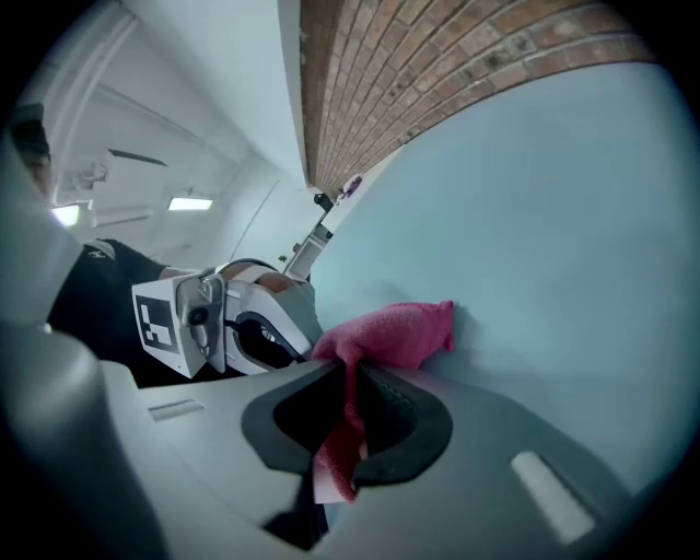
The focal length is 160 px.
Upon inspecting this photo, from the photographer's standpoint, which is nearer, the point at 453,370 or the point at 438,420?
the point at 438,420

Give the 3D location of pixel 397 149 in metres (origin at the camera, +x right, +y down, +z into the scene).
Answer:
(0.247, -0.718, 0.765)

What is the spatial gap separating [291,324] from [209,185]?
4336 mm

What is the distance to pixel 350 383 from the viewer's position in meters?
0.10

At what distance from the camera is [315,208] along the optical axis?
11.426 ft

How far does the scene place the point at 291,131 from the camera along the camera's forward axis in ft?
3.37

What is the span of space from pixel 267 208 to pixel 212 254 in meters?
1.83

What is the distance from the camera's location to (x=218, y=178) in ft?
8.70

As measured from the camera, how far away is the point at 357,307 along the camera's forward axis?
0.870 feet

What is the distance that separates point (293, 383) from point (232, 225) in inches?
175.01

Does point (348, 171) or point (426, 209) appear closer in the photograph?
point (426, 209)

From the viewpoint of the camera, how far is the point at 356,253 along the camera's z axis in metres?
0.41

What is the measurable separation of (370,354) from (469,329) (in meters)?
0.08

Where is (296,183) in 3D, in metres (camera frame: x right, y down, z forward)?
(-1.229, -2.078, 3.216)

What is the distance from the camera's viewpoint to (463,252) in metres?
0.15

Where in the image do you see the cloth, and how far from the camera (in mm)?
[389, 333], 104 mm

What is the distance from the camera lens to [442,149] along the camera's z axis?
31.2 centimetres
